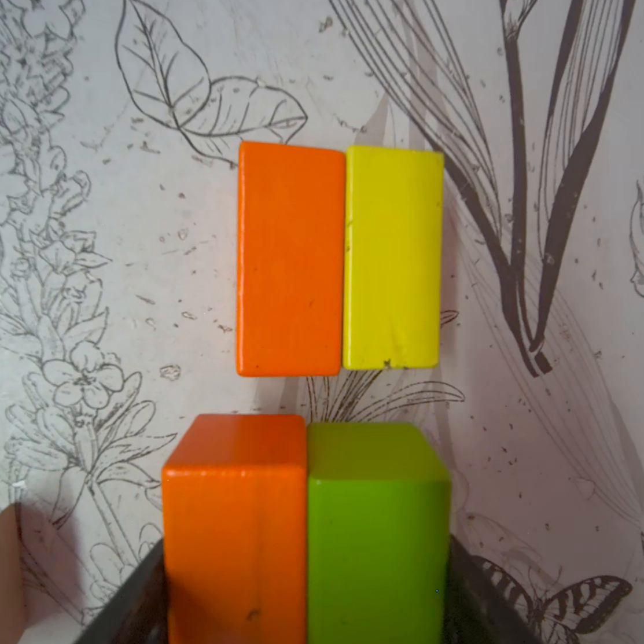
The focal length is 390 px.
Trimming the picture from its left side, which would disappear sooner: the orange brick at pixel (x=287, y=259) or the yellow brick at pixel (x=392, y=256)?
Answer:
the orange brick
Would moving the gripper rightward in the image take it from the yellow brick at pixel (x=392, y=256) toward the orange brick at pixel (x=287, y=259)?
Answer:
no
